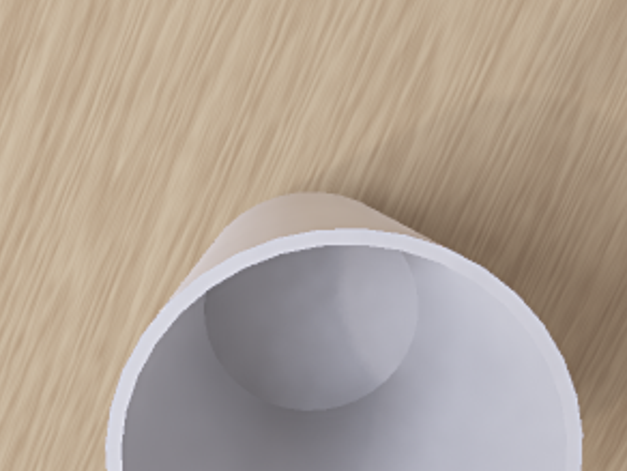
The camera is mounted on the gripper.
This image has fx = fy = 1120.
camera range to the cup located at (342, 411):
30.9 cm.
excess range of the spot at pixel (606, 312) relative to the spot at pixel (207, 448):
4.5 cm.
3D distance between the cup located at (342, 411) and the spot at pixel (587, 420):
7.0 cm.
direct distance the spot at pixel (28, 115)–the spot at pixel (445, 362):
12.5 cm.
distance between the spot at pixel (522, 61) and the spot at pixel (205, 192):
9.0 cm.
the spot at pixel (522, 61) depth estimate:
29.5 cm.
